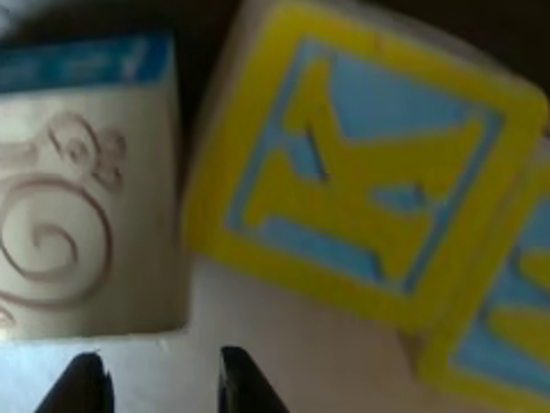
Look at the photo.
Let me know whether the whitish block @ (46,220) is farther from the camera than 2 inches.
Yes
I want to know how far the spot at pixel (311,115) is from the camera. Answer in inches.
3
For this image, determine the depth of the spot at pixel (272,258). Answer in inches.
3
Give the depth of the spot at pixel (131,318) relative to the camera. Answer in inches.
3
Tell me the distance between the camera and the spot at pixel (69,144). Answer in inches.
3
